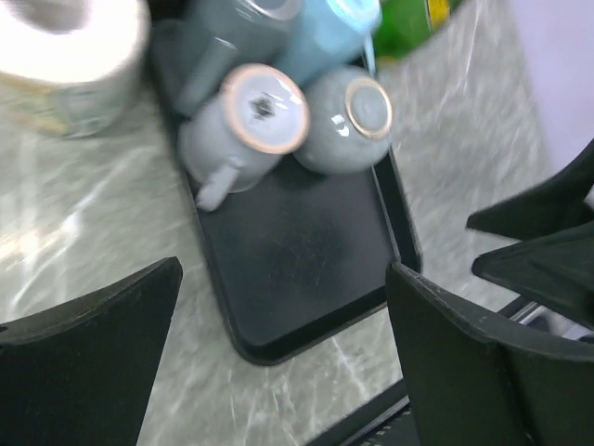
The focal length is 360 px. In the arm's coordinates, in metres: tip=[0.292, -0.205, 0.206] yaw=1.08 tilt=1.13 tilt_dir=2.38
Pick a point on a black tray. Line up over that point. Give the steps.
Black tray: at (300, 246)
Going straight down, the gripper lands at: (179, 277)
Error right in the picture ≈ 0.118 m
Error up in the picture ≈ 0.035 m
Picture right, in the arm's axes = (cos(yaw), sin(yaw)) = (cos(1.08), sin(1.08)) = (0.471, 0.882)
Picture up, in the arm's axes = (-sin(yaw), cos(yaw)) = (-0.882, 0.471)
Move = error right · picture right + error up · picture up = 0.118 · (0.471, 0.882) + 0.035 · (-0.882, 0.471) = (0.025, 0.121) m
New position = tip + move = (0.292, -0.205) + (0.025, 0.121) = (0.317, -0.084) m
Length of the move = √(0.025² + 0.121²) = 0.124 m
Already lined up (within 0.02 m)? 0.124 ≥ 0.02, so no
